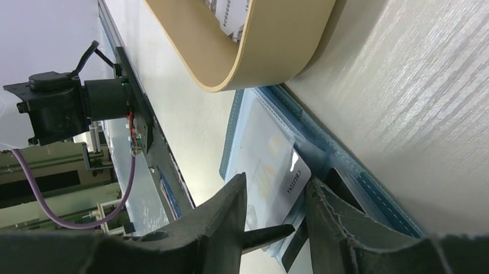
Give me the fingertip distance to the tan tray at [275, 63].
a: 0.088 meters
b: 0.058 meters
b
